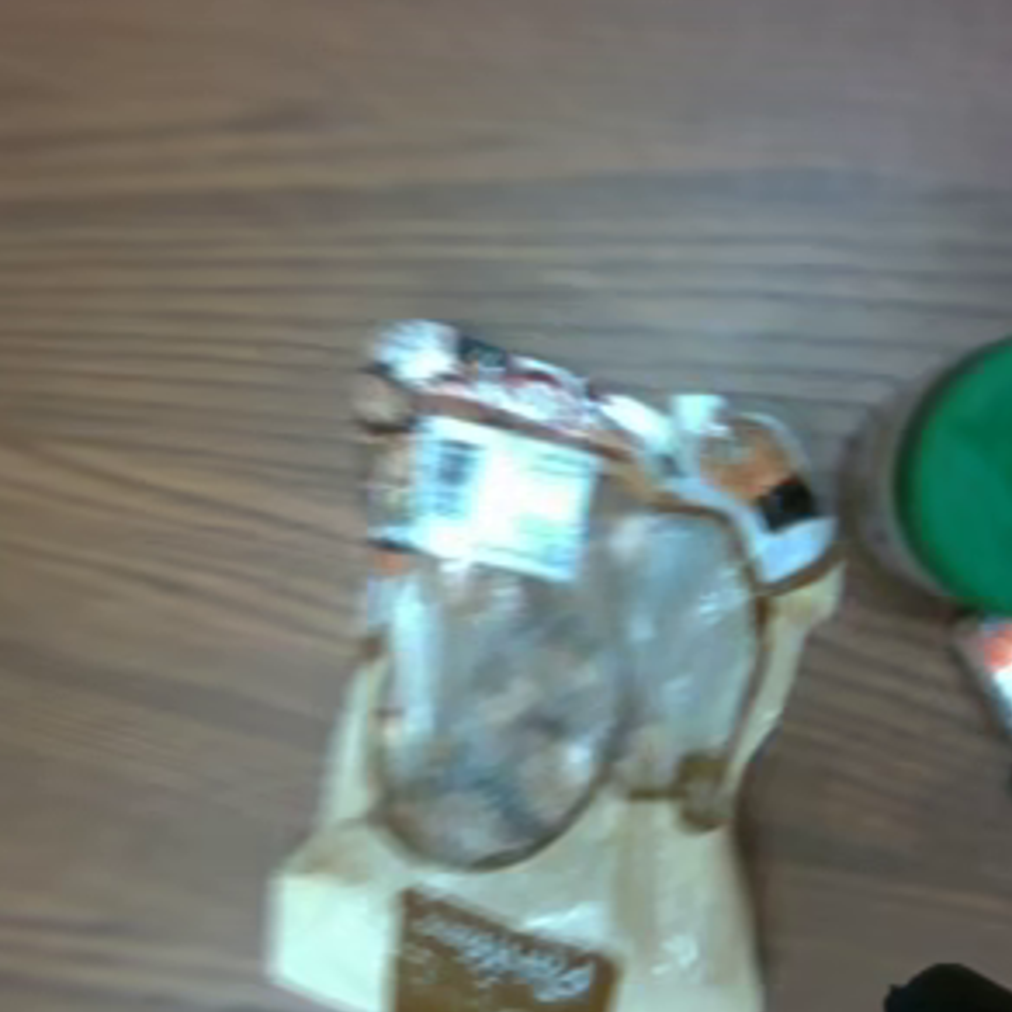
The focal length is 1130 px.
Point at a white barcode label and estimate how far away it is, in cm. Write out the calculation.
Location: (500, 486)
Edges: (418, 482), (588, 516)
Apparent size = √((588 − 418)² + (516 − 482)²) = 173 px
Actual size ≈ 5.0 cm
Distance = focal length × actual size ÷ apparent size = 1130 × 5.0 ÷ 173 = 32.7 cm
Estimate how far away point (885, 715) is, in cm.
33.2
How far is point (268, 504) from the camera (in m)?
0.37
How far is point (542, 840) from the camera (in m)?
0.33
